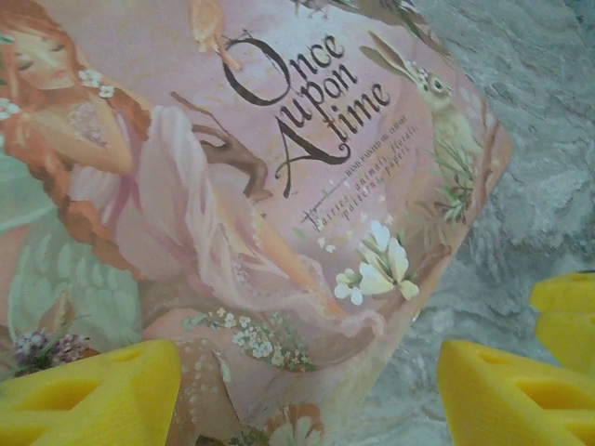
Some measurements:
The spot at pixel (469,172) — depth?
Approx. 17.4 cm
Report the depth value at the spot at pixel (24,354).
Approx. 8.4 cm
Say how far the spot at pixel (24,354) is from the spot at pixel (342,328).
Approx. 8.9 cm
For this image, determine the depth of the spot at pixel (395,260).
Approx. 14.2 cm
Can you tell how far the spot at pixel (24,207) is from the camera?
Approx. 9.1 cm
How far is the spot at pixel (579,329) from where the picture was taken?
Approx. 18.1 cm
